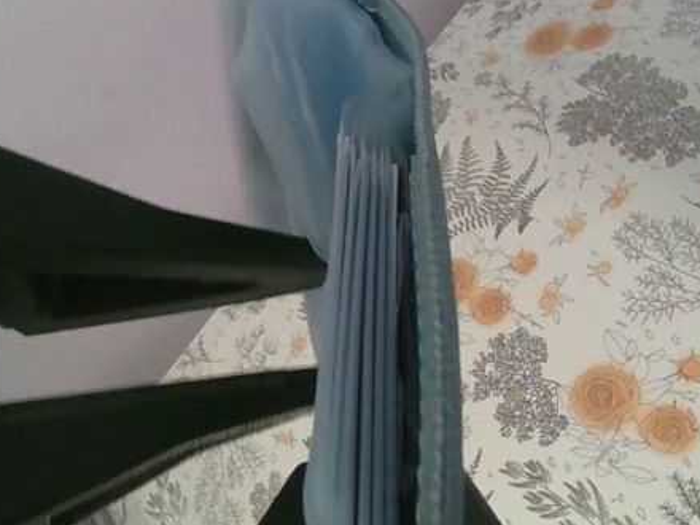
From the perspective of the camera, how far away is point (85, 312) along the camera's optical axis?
5.75 inches

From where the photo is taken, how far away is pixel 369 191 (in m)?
0.079

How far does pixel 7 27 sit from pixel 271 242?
0.466 m

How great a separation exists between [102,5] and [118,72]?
0.170 feet

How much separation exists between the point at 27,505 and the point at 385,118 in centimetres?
7.2

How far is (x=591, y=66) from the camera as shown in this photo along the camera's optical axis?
1.768 feet

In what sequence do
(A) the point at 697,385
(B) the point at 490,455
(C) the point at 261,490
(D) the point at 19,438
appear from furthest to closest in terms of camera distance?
(C) the point at 261,490 > (B) the point at 490,455 > (A) the point at 697,385 > (D) the point at 19,438

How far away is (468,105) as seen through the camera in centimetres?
59.6

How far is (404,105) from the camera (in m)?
0.088

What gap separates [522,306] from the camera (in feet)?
1.531

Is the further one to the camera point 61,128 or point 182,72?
point 182,72

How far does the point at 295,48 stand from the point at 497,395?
382mm

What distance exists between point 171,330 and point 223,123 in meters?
0.208

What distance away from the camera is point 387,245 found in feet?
0.248

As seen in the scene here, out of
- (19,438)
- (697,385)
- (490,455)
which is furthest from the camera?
(490,455)

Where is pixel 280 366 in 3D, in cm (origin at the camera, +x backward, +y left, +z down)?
(-56.9, 5.7, 8.6)

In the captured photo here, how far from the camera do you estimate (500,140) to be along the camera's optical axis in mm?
555

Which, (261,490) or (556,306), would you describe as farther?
(261,490)

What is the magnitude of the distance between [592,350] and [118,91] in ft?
1.359

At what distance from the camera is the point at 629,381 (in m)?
0.401

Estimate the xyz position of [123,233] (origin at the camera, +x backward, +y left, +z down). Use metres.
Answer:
(-0.114, 0.037, -0.005)

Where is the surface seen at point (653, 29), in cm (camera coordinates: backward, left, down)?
(-52.1, -23.7, -18.2)

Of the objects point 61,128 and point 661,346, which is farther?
point 61,128
